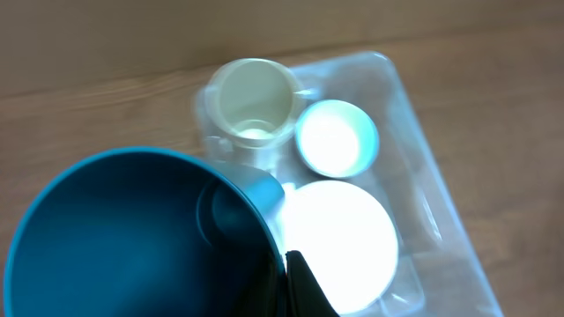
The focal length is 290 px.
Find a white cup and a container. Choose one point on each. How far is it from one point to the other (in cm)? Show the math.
White cup: at (256, 102), depth ≈ 40.0 cm
Container: at (439, 287), depth ≈ 41.8 cm
Gap across the image ≈ 37.9 cm
Depth gap = 41.8 − 40.0 = 1.8 cm
Straight-line distance = √(gap across the image² + depth gap²) = √(37.9² + 1.8²) = 37.9 cm
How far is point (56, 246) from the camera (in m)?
0.09
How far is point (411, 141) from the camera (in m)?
0.39
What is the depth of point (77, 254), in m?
0.10
